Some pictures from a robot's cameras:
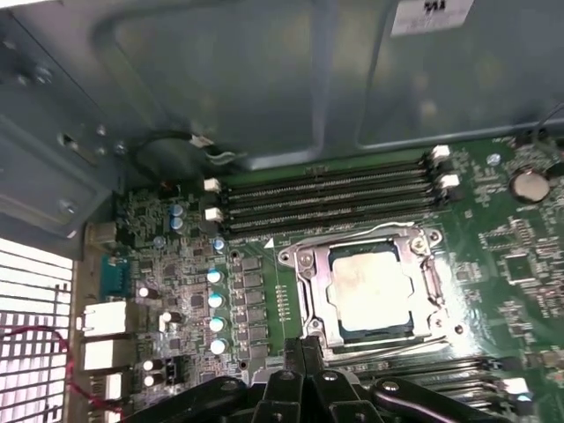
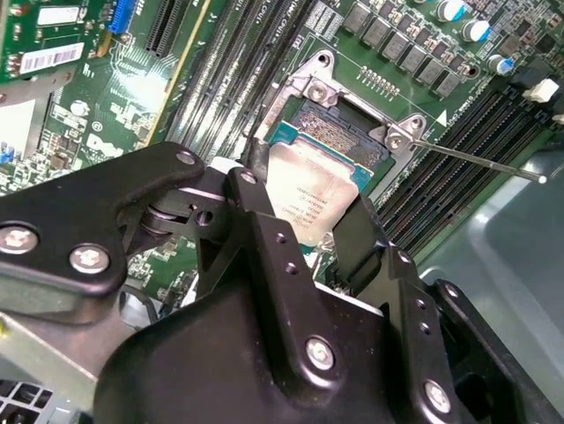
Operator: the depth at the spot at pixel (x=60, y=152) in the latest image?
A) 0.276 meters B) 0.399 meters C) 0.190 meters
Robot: C
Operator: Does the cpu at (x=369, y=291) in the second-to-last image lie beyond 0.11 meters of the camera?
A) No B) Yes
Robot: B
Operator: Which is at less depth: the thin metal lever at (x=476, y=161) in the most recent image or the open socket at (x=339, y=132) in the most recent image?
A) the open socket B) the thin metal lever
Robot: B
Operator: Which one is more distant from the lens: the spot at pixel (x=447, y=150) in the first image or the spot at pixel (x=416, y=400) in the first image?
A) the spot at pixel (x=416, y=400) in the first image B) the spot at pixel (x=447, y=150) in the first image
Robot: B
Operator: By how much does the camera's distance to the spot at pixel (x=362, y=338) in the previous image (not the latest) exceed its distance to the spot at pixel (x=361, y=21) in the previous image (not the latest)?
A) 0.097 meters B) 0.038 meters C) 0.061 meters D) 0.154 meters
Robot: C
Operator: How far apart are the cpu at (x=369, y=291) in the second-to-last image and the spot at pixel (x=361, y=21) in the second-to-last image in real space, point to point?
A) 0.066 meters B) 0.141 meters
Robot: B
